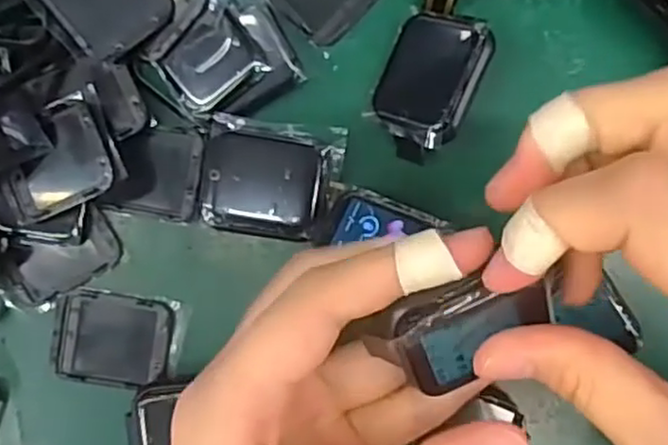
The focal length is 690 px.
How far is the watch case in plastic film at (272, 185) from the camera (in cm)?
24.2
